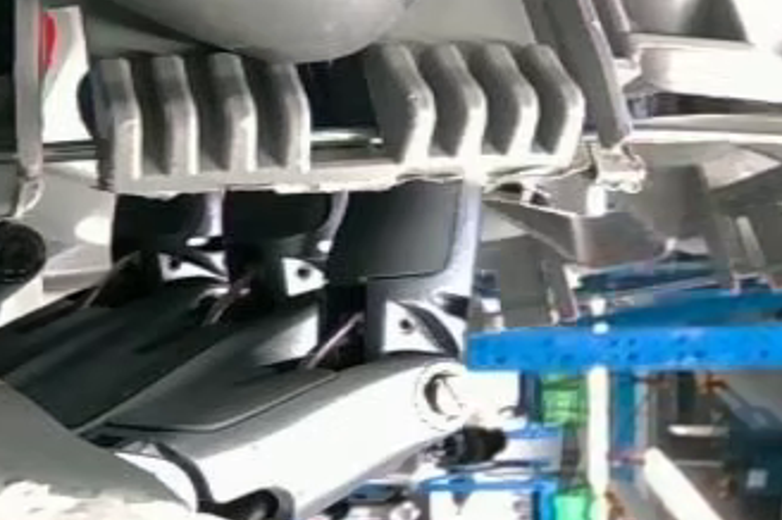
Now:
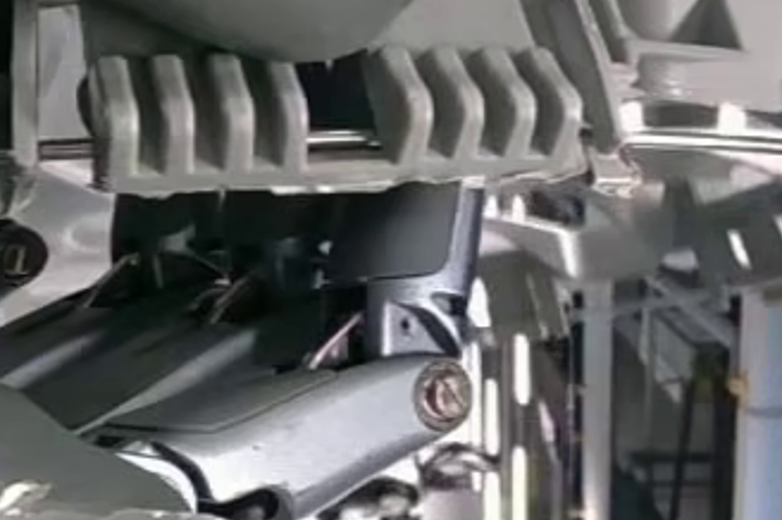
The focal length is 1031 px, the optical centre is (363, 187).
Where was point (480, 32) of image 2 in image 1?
[482, 28]
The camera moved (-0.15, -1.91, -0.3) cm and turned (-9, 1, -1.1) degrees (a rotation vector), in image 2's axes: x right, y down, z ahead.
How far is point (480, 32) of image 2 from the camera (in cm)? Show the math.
Match in image 1: (482, 28)
Lens distortion: small
Corrected for the turn = (482, 28) rotated by (9, -1, 1.1) degrees = (473, -141)
Parallax in y = -141 - 32 = -173 px
Pixels from centre = -141 - 187 = -328 px
Depth = (focal length * move down - pixels from centre * move ahead) / parallax = (1031 * (-1.91) - (-328) * (-0.3)) / (-173) = (-1969.21 - 98.4) / (-173) = -2067.61 / (-173) = 12.0 cm
